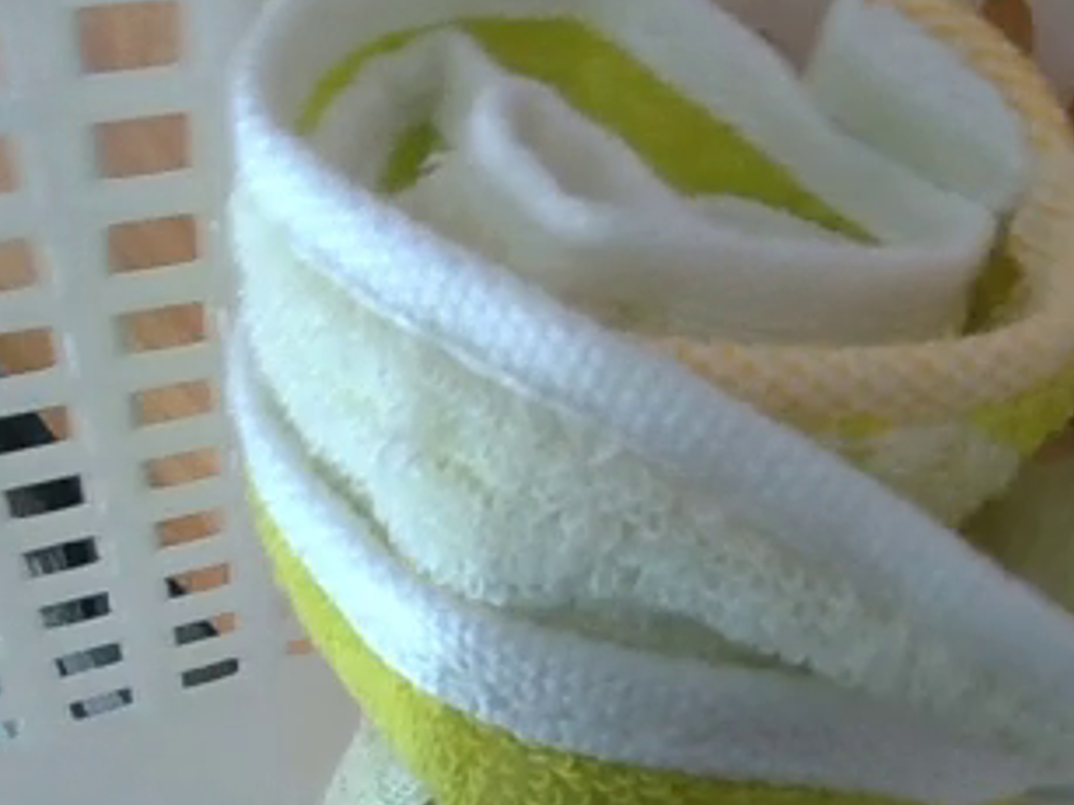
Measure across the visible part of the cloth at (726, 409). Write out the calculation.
Actual size ≈ 5.8 cm
Endpoints: (358, 694), (1073, 143)
Size in the image = sqrt((1073 - 358)^2 + (694 - 143)^2) = 903 px
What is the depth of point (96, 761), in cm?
17.2
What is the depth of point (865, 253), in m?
0.081
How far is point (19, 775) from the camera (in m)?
0.166
